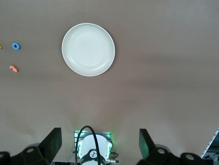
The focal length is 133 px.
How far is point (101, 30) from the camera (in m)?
0.47
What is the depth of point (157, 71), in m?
0.56
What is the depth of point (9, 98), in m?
0.61
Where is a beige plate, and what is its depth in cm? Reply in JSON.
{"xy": [88, 49], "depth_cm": 51.4}
